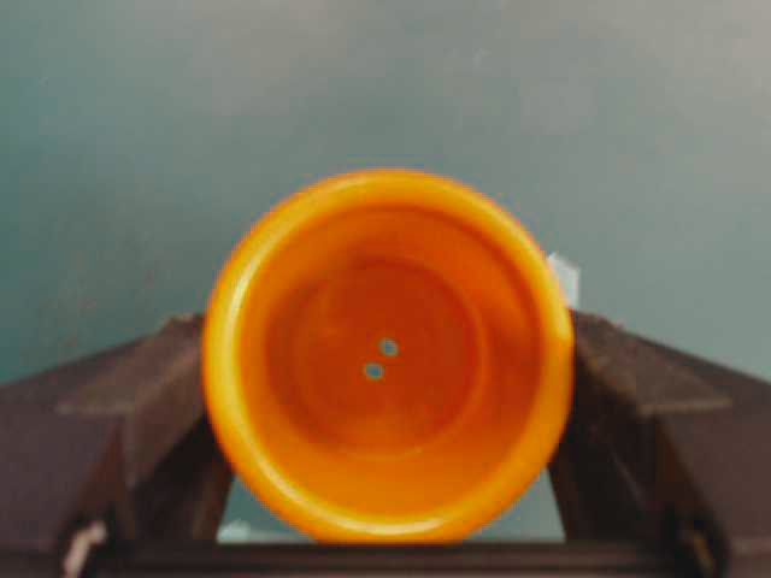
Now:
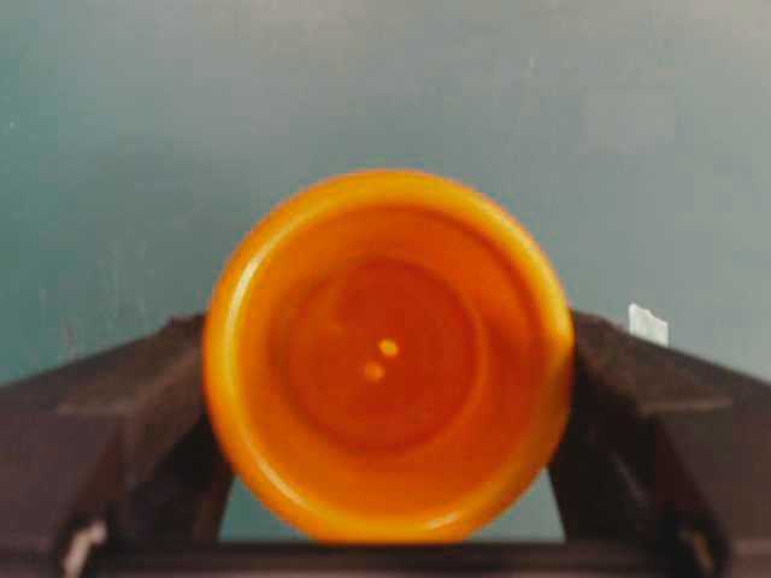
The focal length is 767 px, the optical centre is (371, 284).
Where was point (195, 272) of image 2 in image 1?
[194, 208]
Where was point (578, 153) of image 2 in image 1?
[514, 128]
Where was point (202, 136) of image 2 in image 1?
[206, 97]
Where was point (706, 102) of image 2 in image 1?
[619, 94]
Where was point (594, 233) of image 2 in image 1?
[524, 193]
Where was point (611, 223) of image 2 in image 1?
[538, 186]
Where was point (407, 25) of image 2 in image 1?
[380, 18]
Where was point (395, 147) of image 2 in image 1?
[365, 115]
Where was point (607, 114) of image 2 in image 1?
[539, 99]
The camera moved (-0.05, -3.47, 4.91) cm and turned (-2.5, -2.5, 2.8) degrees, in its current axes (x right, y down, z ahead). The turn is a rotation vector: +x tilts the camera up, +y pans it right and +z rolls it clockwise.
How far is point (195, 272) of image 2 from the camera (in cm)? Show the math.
Same point in image 1: (194, 208)
Lens distortion: small
Without the rotation = (194, 208) rotated by (2.5, 2.5, -2.8) degrees = (224, 183)
Parallax in y = 183 - 272 = -89 px
Pixels from centre = 183 - 284 = -101 px
Depth = (focal length * move down - pixels from centre * move ahead) / parallax = (767 * (-3.47) - (-101) * 4.91) / (-89) = (-2661.49 - (-495.91)) / (-89) = -2165.58 / (-89) = 24.3 cm
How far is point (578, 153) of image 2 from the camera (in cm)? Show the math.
Same point in image 1: (514, 128)
Lens distortion: small
Without the rotation = (514, 128) rotated by (2.5, 2.5, -2.8) degrees = (542, 83)
Parallax in y = 83 - 153 = -70 px
Pixels from centre = 83 - 284 = -201 px
Depth = (focal length * move down - pixels from centre * move ahead) / parallax = (767 * (-3.47) - (-201) * 4.91) / (-70) = (-2661.49 - (-986.91)) / (-70) = -1674.58 / (-70) = 23.9 cm
